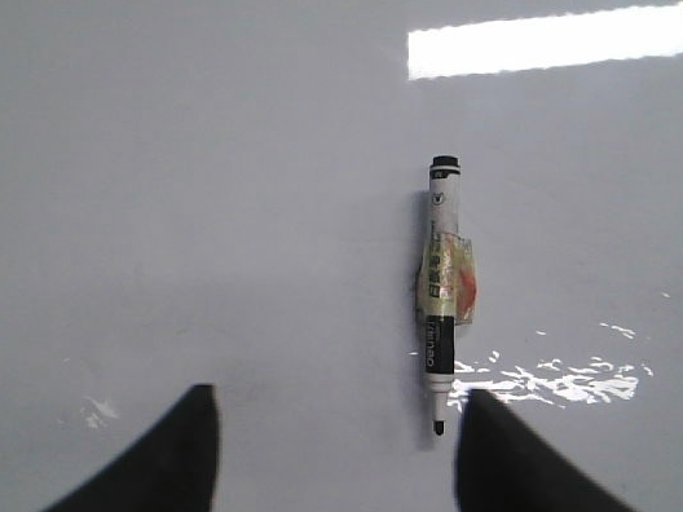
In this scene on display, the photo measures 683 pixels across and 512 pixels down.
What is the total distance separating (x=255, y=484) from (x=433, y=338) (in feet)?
0.386

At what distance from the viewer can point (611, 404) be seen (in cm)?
32.6

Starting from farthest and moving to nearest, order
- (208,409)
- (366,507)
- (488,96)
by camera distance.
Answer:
(488,96) > (366,507) > (208,409)

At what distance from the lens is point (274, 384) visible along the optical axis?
0.332m

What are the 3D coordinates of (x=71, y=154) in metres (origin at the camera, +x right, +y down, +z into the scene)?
(-0.148, -0.056, 0.352)

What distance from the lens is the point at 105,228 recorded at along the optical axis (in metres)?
0.346

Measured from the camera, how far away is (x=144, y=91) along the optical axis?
355 mm

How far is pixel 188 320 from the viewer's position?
13.31 inches

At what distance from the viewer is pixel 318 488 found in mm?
324

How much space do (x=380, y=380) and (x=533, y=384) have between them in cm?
7.8

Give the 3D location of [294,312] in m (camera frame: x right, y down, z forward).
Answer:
(-0.025, 0.030, 0.337)

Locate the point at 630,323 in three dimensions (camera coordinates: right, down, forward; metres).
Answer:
(0.148, 0.035, 0.331)

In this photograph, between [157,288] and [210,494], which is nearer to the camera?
[210,494]

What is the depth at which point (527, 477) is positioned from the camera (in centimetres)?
8.4

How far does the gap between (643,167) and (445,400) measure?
0.163 meters

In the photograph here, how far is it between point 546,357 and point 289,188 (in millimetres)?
162

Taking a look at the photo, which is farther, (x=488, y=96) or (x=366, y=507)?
(x=488, y=96)

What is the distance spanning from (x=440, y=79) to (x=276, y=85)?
9.1 centimetres

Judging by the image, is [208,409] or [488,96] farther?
[488,96]

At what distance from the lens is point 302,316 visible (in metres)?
0.337

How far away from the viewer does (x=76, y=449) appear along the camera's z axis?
331 mm

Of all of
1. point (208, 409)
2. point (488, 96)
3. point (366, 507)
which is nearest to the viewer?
point (208, 409)

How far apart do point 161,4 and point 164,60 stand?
0.033 m
